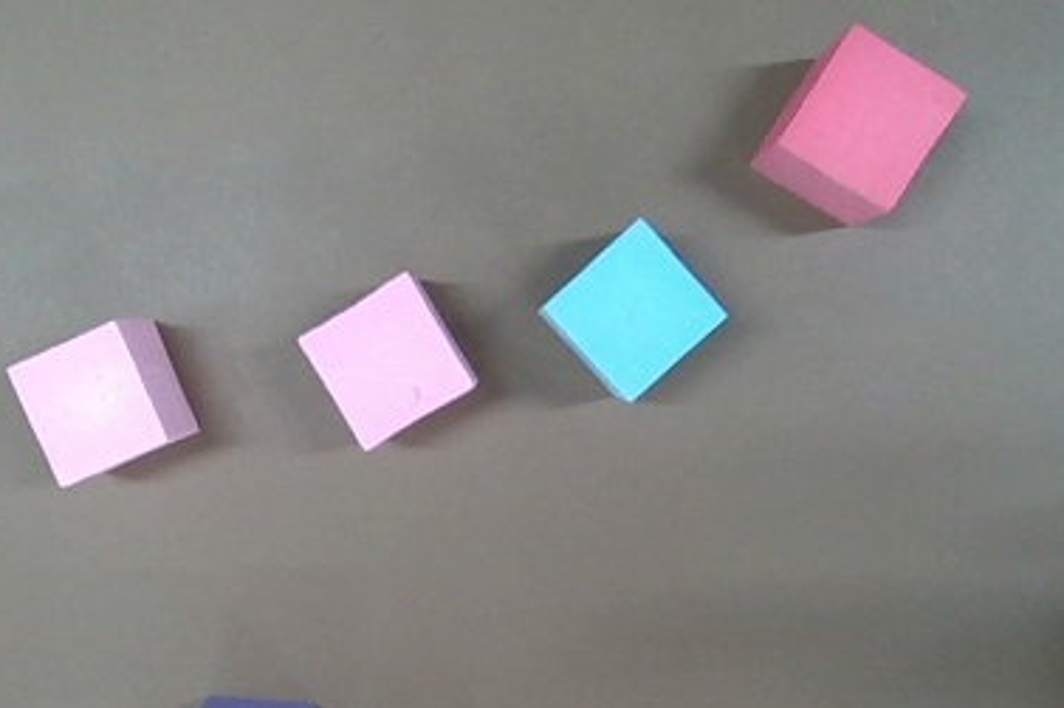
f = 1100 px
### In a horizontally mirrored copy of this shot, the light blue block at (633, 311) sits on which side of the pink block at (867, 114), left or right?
right

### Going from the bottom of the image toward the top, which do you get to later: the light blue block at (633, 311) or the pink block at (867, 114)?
the pink block

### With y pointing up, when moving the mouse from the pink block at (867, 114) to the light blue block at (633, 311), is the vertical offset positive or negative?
negative

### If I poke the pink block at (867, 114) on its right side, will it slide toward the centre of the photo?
yes

